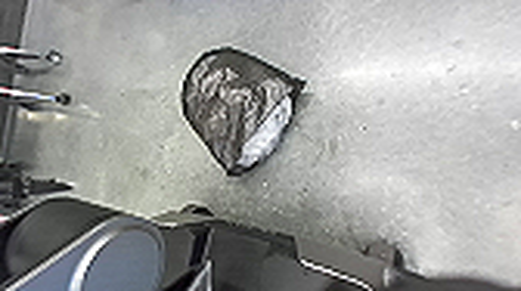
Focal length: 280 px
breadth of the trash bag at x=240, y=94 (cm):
30
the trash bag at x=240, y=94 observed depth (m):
0.75
